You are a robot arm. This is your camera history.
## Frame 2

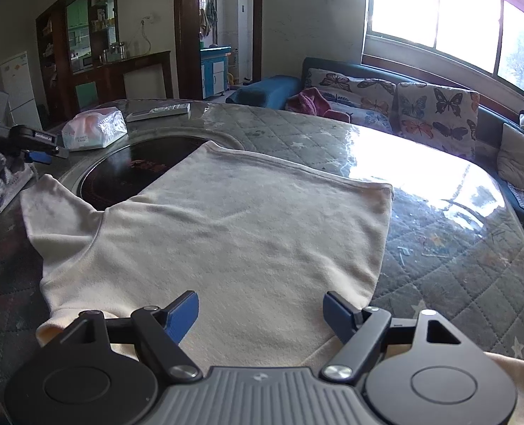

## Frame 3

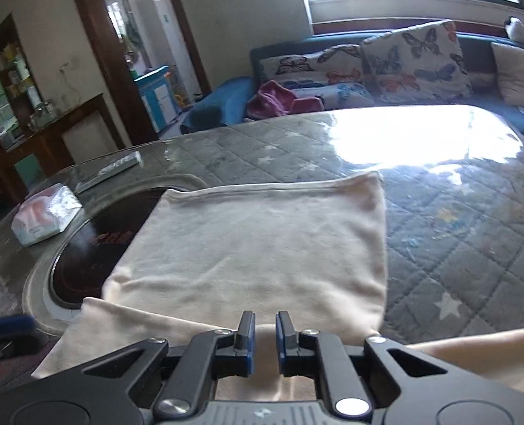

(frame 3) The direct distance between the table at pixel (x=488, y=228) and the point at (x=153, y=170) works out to 518 mm.
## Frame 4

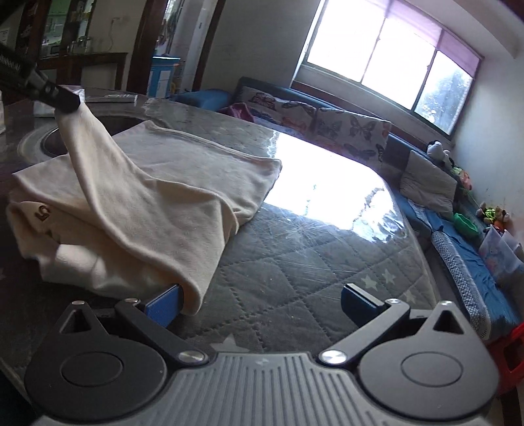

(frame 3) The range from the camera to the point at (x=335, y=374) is 64 mm.
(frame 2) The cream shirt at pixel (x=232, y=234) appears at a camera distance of 241 mm.
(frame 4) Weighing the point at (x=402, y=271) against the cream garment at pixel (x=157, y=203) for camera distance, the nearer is the cream garment at pixel (x=157, y=203).
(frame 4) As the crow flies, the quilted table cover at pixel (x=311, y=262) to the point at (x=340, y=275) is 33 mm.
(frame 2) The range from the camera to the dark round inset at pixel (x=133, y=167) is 371 mm.
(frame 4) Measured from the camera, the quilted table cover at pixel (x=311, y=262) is 246 mm away.
